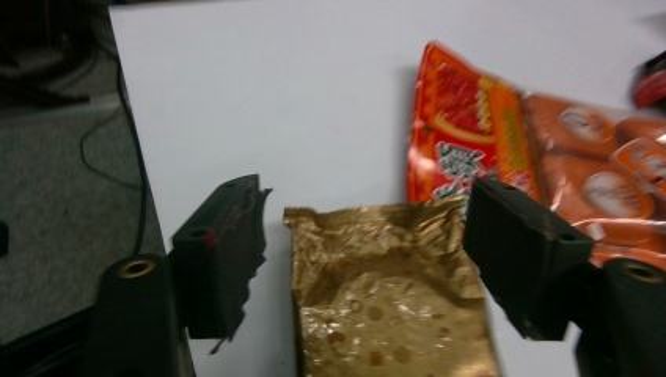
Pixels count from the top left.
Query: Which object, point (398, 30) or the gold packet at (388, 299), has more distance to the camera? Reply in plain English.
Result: Point (398, 30) is further away.
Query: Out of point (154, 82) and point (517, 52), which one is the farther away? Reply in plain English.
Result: Point (517, 52) is the more distant one.
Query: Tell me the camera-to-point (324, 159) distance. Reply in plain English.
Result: About 225mm.
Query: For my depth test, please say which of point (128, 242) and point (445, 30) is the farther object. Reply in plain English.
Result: My answer is point (128, 242).
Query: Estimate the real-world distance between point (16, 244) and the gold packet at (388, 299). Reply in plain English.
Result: 983mm
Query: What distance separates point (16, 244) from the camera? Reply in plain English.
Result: The depth is 776mm.
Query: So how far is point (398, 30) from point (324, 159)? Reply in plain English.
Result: That's roughly 199mm.
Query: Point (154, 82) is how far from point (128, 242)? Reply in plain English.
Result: It comes to 702mm.
